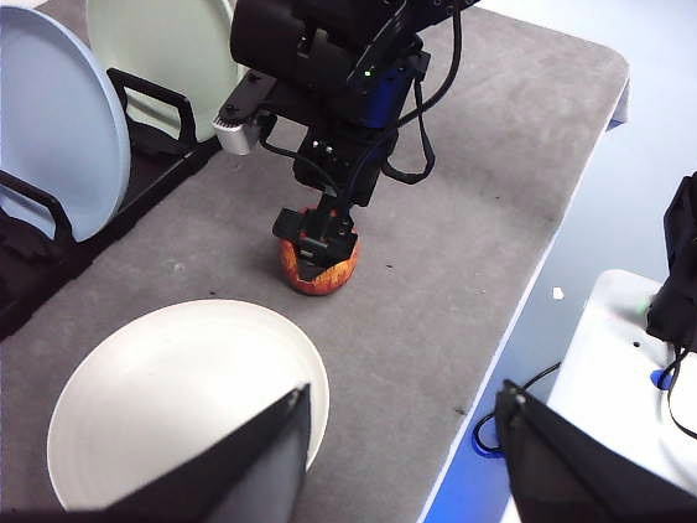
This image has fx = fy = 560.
How much approach distance remains between the fingertips and the plate at (186, 373)? Report lengths in meters. -> About 0.291m.
Align with the plate at (186, 373): left or right? -> Left.
